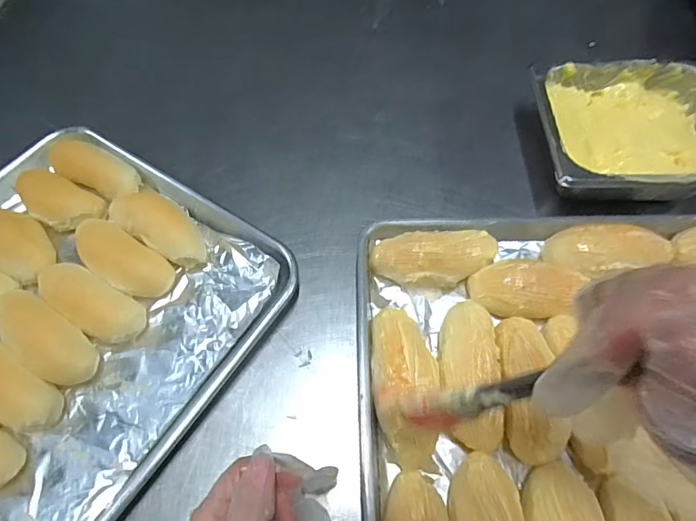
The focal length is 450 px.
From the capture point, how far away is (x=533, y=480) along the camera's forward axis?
31.8 centimetres

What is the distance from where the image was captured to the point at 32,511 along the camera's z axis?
12.40 inches

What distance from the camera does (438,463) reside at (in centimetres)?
33.7

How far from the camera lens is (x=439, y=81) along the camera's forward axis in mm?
548

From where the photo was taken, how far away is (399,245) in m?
0.391

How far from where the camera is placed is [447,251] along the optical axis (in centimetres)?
38.6

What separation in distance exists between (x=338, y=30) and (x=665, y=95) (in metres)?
0.378

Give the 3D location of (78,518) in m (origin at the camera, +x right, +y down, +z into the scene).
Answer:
(-0.193, 0.185, 0.312)

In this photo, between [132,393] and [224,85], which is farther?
[224,85]

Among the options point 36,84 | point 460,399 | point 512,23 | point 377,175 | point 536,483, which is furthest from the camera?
point 512,23

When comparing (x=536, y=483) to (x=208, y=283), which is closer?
(x=536, y=483)

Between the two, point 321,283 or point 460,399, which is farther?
point 321,283

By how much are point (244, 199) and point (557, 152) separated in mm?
300

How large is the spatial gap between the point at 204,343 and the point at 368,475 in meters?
0.167

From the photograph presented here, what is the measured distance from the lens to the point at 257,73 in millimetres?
557

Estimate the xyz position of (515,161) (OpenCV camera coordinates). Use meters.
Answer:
(0.175, -0.104, 0.487)

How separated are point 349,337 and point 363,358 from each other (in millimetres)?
38

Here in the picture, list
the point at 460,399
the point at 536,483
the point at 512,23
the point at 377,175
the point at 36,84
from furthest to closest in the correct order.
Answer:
the point at 512,23 > the point at 36,84 > the point at 377,175 > the point at 536,483 > the point at 460,399

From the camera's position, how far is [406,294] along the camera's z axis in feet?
1.313

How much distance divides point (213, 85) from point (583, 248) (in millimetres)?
445

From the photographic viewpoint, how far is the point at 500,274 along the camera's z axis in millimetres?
381

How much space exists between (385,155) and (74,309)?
337 mm

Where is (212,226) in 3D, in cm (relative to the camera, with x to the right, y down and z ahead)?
(-13.1, -3.2, 42.6)
